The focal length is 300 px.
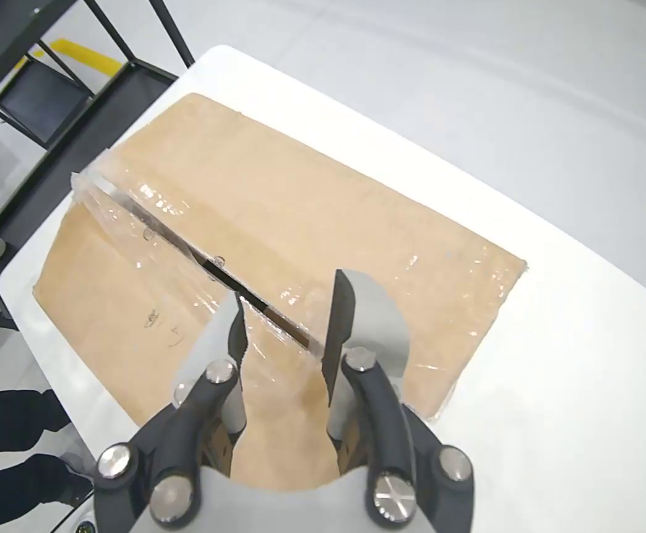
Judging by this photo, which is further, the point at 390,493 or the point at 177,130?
the point at 177,130

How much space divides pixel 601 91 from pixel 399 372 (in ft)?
5.09

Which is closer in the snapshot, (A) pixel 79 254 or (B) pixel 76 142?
(A) pixel 79 254

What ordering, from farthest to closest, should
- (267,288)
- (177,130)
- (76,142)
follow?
(76,142), (177,130), (267,288)

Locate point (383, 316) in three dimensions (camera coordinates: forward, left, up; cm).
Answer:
(9.5, -1.8, -1.6)

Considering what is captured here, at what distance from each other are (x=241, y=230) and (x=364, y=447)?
173mm

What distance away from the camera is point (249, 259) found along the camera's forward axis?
0.20 m

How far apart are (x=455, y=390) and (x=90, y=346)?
0.34 metres

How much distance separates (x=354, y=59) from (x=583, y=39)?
91.1cm

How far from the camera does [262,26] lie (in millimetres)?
1346

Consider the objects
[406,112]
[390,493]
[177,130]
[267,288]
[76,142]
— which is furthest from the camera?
[406,112]

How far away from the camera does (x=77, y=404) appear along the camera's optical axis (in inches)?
13.42

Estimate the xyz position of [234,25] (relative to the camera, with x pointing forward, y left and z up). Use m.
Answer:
(1.372, 0.419, 1.136)

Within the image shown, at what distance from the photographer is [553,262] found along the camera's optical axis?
1.144 ft

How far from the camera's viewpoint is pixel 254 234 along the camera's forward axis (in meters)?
0.21

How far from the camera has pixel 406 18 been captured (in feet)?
4.20

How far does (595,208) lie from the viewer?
3.159ft

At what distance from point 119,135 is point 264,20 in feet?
3.35

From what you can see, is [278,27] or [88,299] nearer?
[88,299]

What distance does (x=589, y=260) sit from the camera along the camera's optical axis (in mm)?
345

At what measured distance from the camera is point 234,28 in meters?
1.36

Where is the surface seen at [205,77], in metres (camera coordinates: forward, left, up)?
(0.514, 0.208, 0.332)

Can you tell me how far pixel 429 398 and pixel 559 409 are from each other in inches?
9.26
